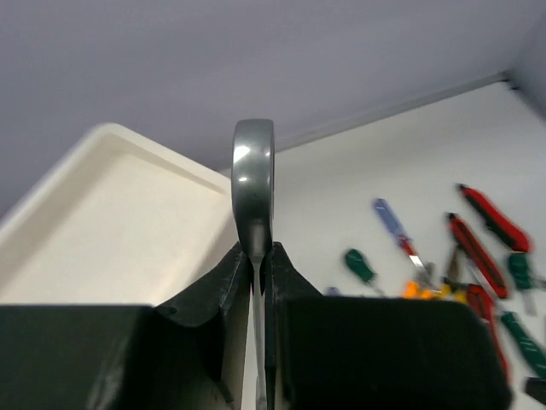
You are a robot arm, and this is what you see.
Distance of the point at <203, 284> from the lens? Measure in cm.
9.3cm from the camera.

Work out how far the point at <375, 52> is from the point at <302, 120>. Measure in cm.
I get 18.3cm.

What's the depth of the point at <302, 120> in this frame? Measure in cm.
It's roughly 68.7cm from the lens.

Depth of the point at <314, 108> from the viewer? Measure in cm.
The point at <314, 108> sits about 66.8cm away.

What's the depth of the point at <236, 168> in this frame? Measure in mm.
Roughly 98mm from the viewpoint.

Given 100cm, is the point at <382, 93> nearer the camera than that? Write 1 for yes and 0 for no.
1

